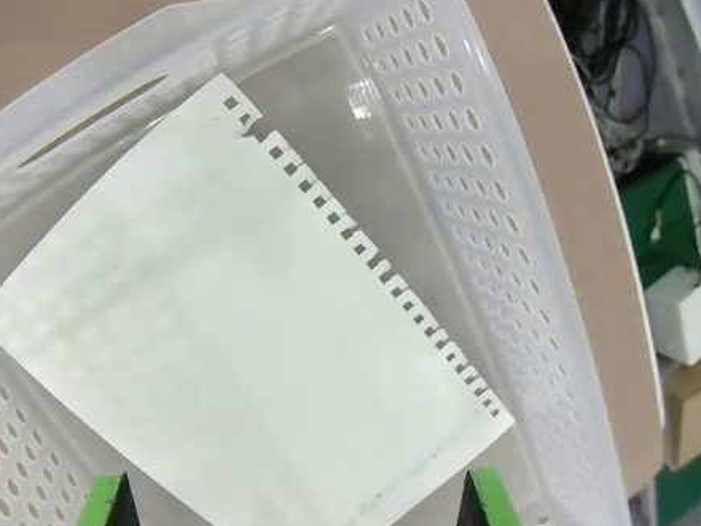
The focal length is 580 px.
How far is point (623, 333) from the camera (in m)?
0.27
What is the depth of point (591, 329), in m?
0.27
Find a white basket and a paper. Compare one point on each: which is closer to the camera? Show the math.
White basket: at (357, 51), depth ≈ 20.1 cm
Paper: at (201, 308), depth ≈ 22.8 cm
Depths: 20.1 < 22.8
Closer: white basket
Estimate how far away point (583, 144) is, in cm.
23.7
